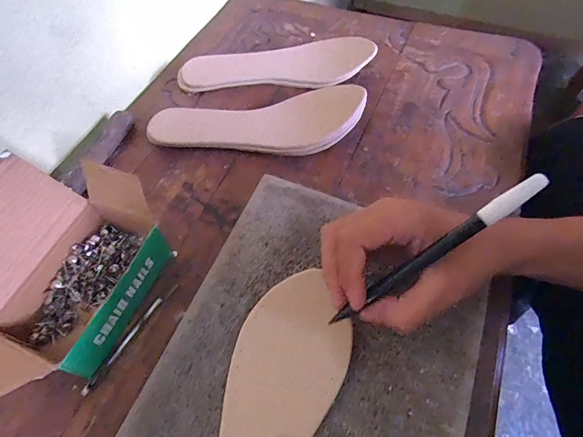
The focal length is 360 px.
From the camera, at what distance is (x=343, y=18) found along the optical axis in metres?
0.53

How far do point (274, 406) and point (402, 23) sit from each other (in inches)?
20.38

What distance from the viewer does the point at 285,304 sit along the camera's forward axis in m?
0.27

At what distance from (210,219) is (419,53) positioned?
0.36m

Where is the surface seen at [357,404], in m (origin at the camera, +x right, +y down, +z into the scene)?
(0.047, 0.131, 0.252)

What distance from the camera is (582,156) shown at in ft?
1.20

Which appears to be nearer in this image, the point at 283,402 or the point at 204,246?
the point at 283,402

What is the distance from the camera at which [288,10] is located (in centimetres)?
54.1

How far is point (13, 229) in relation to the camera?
27.8 centimetres

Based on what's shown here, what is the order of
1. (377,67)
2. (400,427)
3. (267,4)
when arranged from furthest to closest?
(267,4)
(377,67)
(400,427)

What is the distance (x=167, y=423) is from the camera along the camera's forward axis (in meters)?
0.25

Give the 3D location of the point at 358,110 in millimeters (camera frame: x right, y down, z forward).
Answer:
(71, -113, 375)

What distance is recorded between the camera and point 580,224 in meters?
0.26

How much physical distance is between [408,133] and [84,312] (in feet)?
1.19

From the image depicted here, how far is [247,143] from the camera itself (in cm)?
38.0

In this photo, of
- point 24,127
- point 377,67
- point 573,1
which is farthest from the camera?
point 573,1

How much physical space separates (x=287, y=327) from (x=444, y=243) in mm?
127

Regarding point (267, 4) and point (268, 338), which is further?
point (267, 4)

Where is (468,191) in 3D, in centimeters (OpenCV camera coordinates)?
(18.1, -2.7, 36.5)

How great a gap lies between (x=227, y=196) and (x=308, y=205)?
8.8 centimetres

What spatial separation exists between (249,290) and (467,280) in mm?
164

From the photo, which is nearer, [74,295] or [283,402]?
[283,402]

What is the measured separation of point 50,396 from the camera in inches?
10.94
